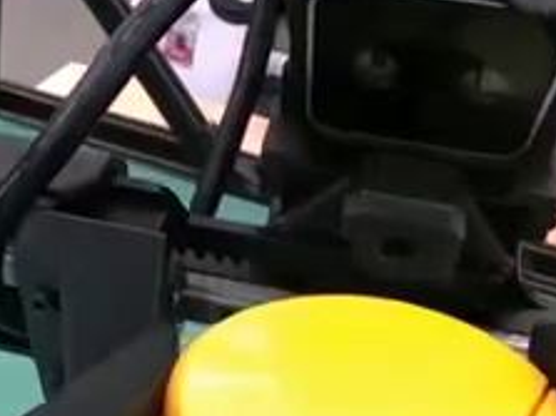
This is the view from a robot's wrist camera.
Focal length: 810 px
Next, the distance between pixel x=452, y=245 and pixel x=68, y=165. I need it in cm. Approximately 8 centimetres.
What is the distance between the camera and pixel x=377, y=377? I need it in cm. Roughly 9 centimetres.
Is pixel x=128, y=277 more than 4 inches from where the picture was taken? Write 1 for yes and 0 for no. 1
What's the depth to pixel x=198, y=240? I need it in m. Estimated at 0.17 metres.
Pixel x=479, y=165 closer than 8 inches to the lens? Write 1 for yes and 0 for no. 1
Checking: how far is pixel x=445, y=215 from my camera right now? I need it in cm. Its depth is about 15 centimetres.
